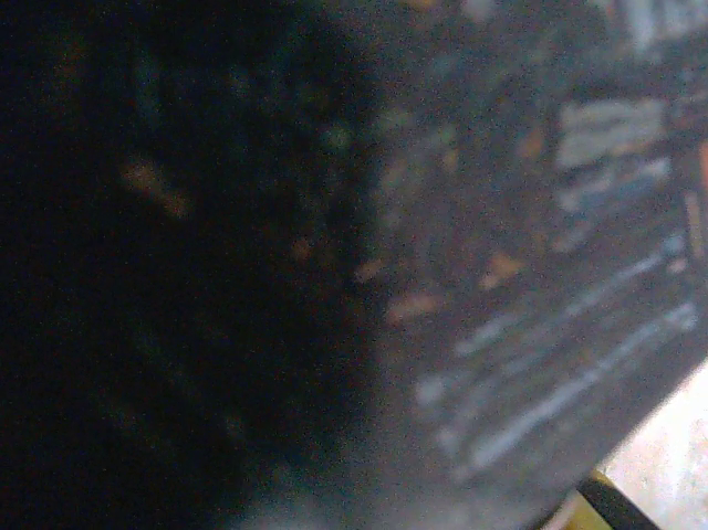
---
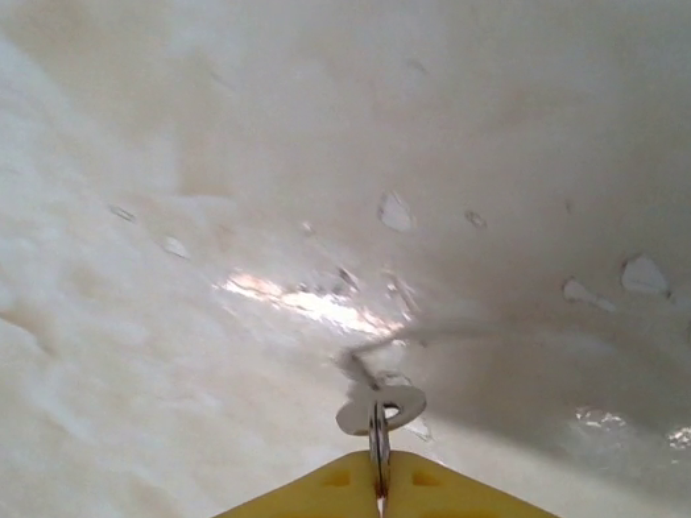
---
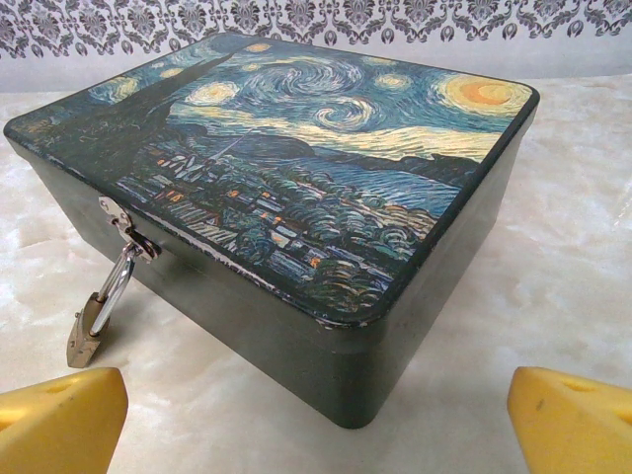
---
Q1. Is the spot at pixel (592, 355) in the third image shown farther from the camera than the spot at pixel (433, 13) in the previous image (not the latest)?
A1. Yes

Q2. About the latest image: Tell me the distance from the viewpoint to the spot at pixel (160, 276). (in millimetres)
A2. 199 mm

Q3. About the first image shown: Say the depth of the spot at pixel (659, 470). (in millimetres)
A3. 216 mm

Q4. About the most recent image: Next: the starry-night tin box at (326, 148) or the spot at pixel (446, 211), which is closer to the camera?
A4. The spot at pixel (446, 211)

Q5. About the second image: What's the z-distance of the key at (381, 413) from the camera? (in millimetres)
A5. 103 mm

